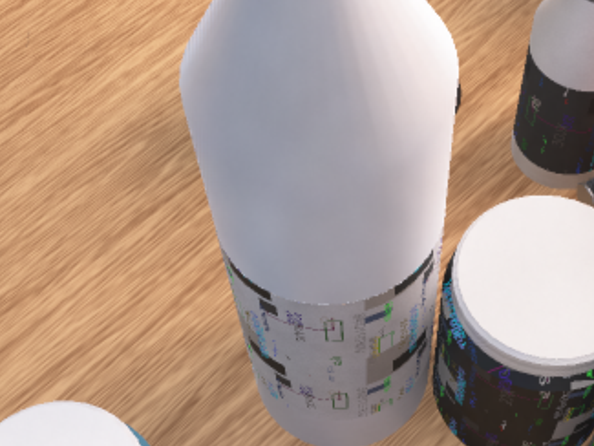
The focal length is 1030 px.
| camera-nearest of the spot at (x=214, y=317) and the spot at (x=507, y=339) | the spot at (x=507, y=339) |
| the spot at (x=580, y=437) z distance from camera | 0.470 m |
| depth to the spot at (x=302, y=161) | 0.299 m |
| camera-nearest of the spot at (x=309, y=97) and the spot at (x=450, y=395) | the spot at (x=309, y=97) |
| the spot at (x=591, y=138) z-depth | 0.527 m |
